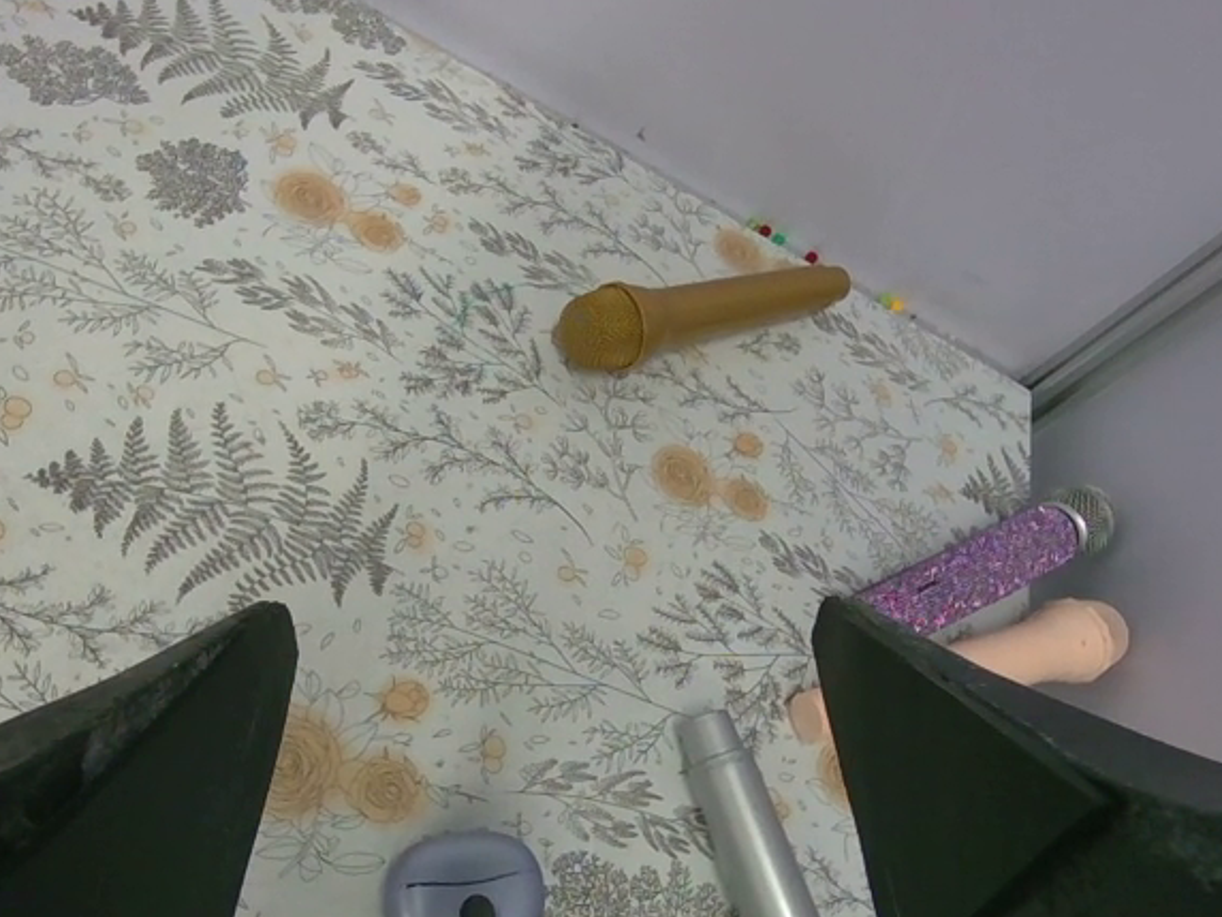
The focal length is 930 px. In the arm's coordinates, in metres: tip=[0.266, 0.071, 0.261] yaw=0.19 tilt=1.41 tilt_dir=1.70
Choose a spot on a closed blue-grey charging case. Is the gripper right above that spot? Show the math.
Closed blue-grey charging case: at (464, 894)
Going straight down, the gripper lands at: (318, 868)
Gap right in the picture ≈ 0.052 m
Gap up in the picture ≈ -0.010 m
Picture right, in the arm's axes = (cos(yaw), sin(yaw)) = (cos(0.19), sin(0.19)) = (0.982, 0.189)
Picture up, in the arm's axes = (-sin(yaw), cos(yaw)) = (-0.189, 0.982)
Move = gap right × picture right + gap up × picture up = 0.052 × (0.982, 0.189) + (-0.010) × (-0.189, 0.982) = (0.053, 0.000) m
New position = tip + move = (0.266, 0.071) + (0.053, 0.000) = (0.319, 0.071) m
Length of the move = √(0.053² + 0.000²) = 0.053 m
Lined up (within 0.02 m)? 0.053 ≥ 0.02, so no
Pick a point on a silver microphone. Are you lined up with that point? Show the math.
Silver microphone: at (744, 851)
Going straight down, the gripper lands at: (318, 868)
Gap right in the picture ≈ 0.179 m
Gap up in the picture ≈ 0.013 m
Picture right, in the arm's axes = (cos(yaw), sin(yaw)) = (cos(0.19), sin(0.19)) = (0.982, 0.189)
Picture up, in the arm's axes = (-sin(yaw), cos(yaw)) = (-0.189, 0.982)
Move = gap right × picture right + gap up × picture up = 0.179 × (0.982, 0.189) + 0.013 × (-0.189, 0.982) = (0.173, 0.047) m
New position = tip + move = (0.266, 0.071) + (0.173, 0.047) = (0.439, 0.118) m
Length of the move = √(0.173² + 0.047²) = 0.179 m
Lined up (within 0.02 m)? 0.179 ≥ 0.02, so no
